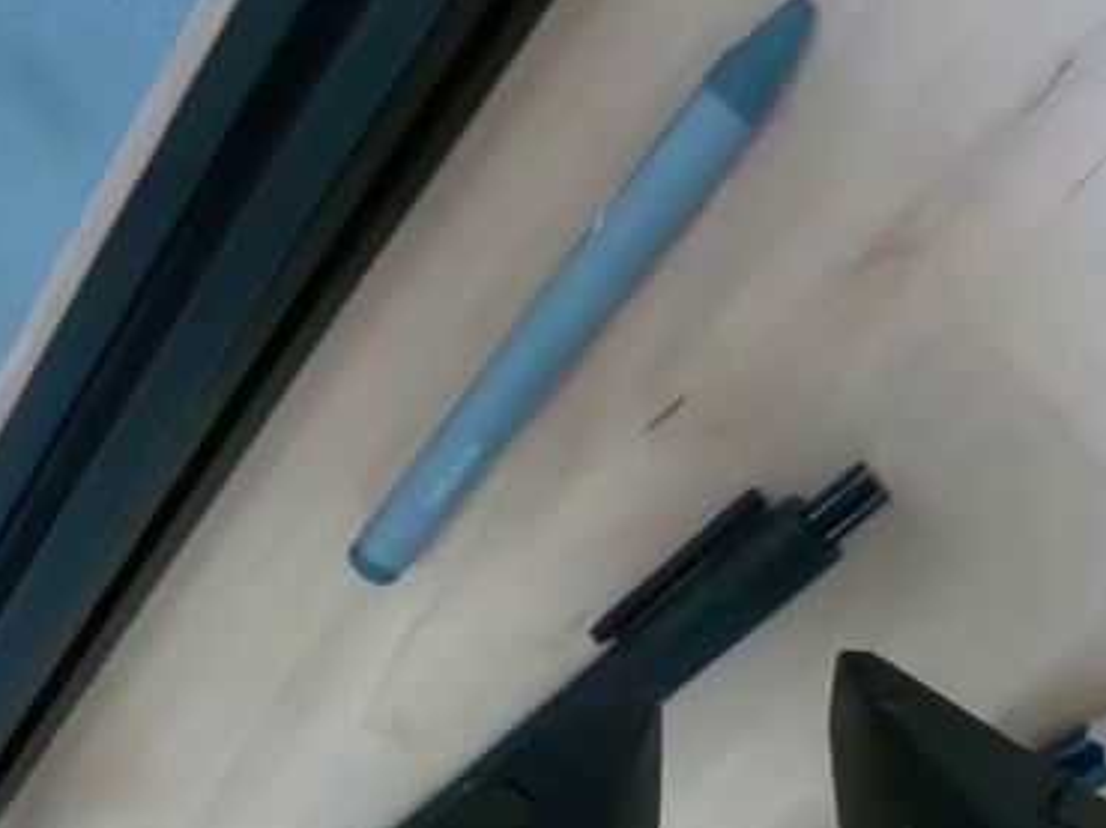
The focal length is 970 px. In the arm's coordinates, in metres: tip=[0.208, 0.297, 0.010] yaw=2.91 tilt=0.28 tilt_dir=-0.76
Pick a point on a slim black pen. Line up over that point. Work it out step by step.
Slim black pen: pixel (742, 557)
Going straight down, the gripper lands at: (773, 655)
Gap right in the picture ≈ -0.003 m
Gap up in the picture ≈ 0.015 m
Picture right, in the arm's axes = (cos(yaw), sin(yaw)) = (cos(2.91), sin(2.91)) = (-0.973, 0.230)
Picture up, in the arm's axes = (-sin(yaw), cos(yaw)) = (-0.230, -0.973)
Move = gap right * picture right + gap up * picture up = -0.003 * (-0.973, 0.230) + 0.015 * (-0.230, -0.973) = (-0.001, -0.015) m
Goal = tip + move = (0.208, 0.297) + (-0.001, -0.015) = (0.207, 0.282) m
Length of the move = sqrt((-0.001)^2 + (-0.015)^2) = 0.015 m
Lined up to begin with (within 0.02 m)? 0.015 < 0.02, so yes
